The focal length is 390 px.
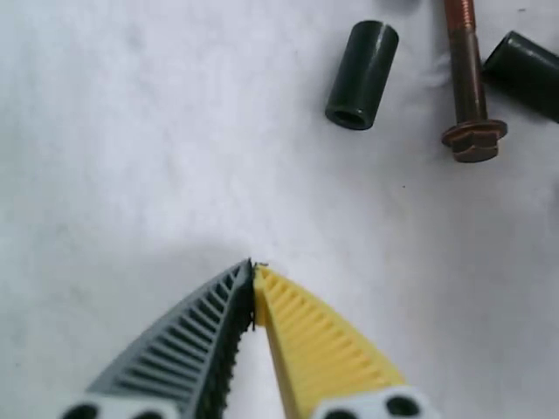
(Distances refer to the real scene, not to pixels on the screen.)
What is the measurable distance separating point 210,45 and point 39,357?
13.1cm

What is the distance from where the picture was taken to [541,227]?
0.462 feet

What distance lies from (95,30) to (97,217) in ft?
0.247

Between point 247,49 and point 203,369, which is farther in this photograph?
point 247,49

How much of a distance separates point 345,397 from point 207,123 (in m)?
0.109

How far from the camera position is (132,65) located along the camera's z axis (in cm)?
15.5

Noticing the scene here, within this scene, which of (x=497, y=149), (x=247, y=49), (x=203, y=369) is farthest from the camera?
(x=247, y=49)

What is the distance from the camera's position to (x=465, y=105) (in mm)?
139

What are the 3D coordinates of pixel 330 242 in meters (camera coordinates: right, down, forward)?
(0.018, 0.012, 0.142)

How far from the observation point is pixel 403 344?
13.7cm

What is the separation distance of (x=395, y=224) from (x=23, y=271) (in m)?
0.137

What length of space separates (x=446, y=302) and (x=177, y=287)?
0.313 ft

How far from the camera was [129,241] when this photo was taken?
0.145 meters

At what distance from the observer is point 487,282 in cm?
13.9

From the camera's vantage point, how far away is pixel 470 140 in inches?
5.24

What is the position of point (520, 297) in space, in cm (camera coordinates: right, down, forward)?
(8.3, 3.0, 13.8)

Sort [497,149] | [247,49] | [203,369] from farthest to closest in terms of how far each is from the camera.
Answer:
[247,49] → [497,149] → [203,369]

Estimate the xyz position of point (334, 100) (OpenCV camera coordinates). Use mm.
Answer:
(19, -38, 137)

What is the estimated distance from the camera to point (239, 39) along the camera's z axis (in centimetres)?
15.4

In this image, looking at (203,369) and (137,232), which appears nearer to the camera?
(203,369)

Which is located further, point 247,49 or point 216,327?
point 247,49

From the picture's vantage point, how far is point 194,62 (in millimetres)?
154

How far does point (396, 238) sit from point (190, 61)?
4.06 inches
